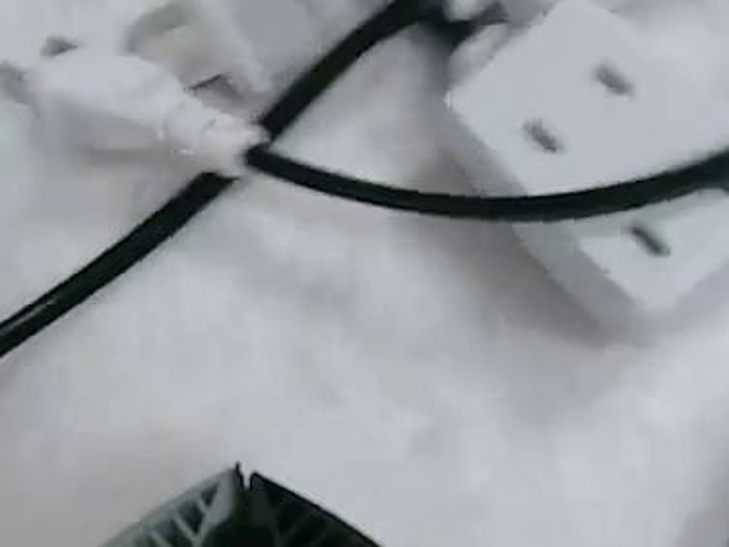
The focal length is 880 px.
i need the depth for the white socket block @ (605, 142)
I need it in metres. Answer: 0.129 m
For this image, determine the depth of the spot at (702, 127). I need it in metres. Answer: 0.128 m
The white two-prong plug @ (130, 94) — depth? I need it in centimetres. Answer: 13.7 cm
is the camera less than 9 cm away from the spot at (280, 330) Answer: nope
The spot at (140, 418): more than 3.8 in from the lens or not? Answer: yep
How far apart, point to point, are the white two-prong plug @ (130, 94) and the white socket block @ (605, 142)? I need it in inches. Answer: 2.8 in
